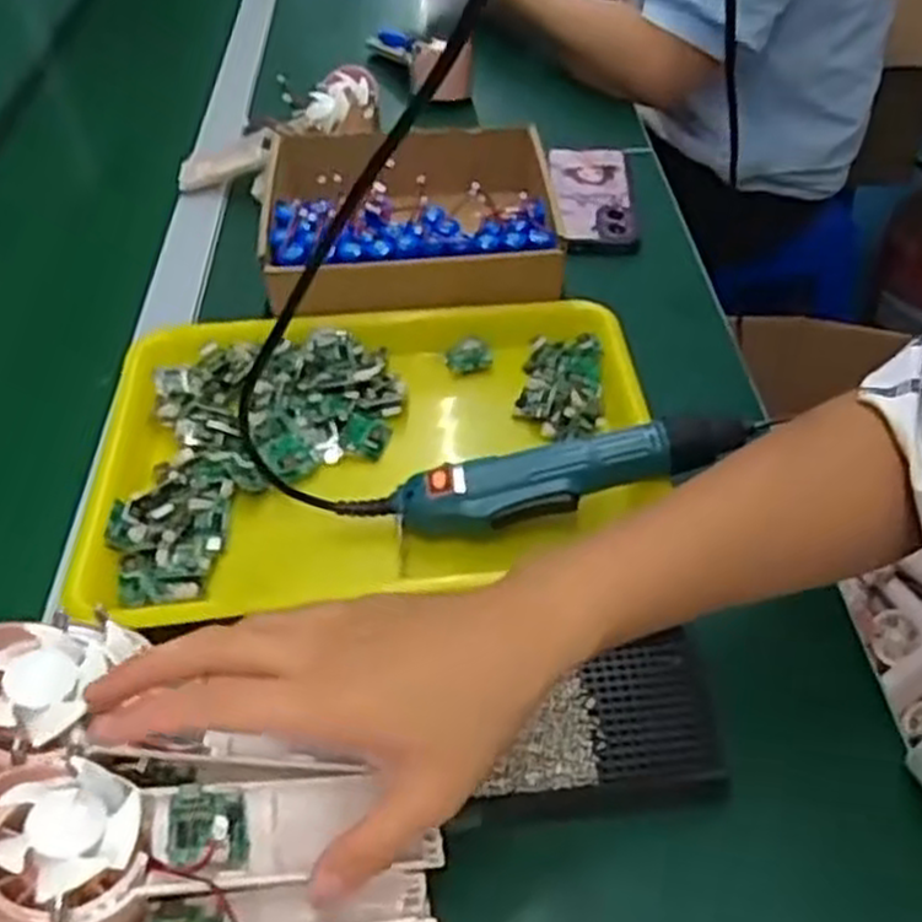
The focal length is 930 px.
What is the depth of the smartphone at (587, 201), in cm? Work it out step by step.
Edge pixels: (595, 149), (595, 251)
Actual size across the view ≈ 8.9 cm
Apparent size = 251 - 149 = 102 px
Distance = focal length · actual size / apparent size = 930 · 8.9 / 102 = 81.1 cm
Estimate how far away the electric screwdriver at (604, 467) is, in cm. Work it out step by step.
Edge pixels: (390, 507), (769, 429)
Actual size across the view ≈ 22.5 cm
Apparent size = √((769 - 390)² + (507 - 429)²) = 387 px
Distance = focal length · actual size / apparent size = 930 · 22.5 / 387 = 54.1 cm
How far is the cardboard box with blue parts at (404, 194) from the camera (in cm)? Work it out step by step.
Edge pixels: (260, 229), (557, 217)
Actual size across the view ≈ 23.3 cm
Apparent size = √((557 - 260)² + (229 - 217)²) = 297 px
Distance = focal length · actual size / apparent size = 930 · 23.3 / 297 = 73.0 cm
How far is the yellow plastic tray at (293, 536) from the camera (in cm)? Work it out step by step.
Edge pixels: (66, 548), (649, 490)
Actual size across the view ≈ 37.4 cm
Apparent size = √((649 - 66)² + (548 - 490)²) = 586 px
Distance = focal length · actual size / apparent size = 930 · 37.4 / 586 = 59.4 cm
